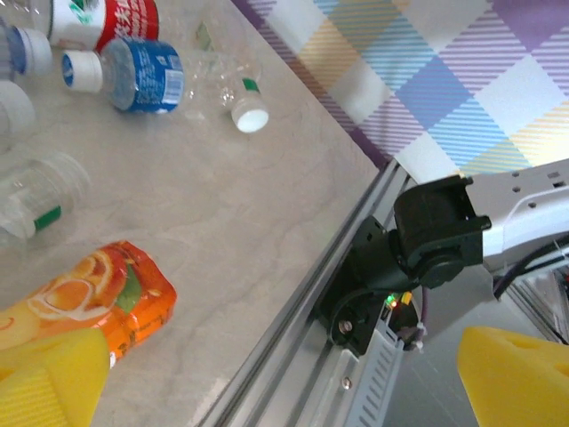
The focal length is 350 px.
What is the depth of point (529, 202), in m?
0.289
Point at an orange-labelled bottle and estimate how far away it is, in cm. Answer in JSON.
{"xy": [98, 298], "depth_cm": 18.1}
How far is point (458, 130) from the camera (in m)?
0.588
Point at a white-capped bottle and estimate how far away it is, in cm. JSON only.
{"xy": [249, 111], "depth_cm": 38.4}
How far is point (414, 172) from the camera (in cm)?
65.7
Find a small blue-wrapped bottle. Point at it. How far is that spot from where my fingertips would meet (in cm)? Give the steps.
Where the fingertips would meet: at (282, 346), depth ≈ 9.3 cm
Small blue-wrapped bottle: at (147, 73), depth ≈ 29.3 cm
Ahead = object depth - fingertip depth = 29.3 - 9.3 = 20.0 cm
Right of the fingertips ≈ -11.2 cm
Down from the fingertips ≈ -15.4 cm
Total distance = √(ahead² + right² + down²) = √(20.0² + (-11.2)² + (-15.4)²) = 27.6 cm
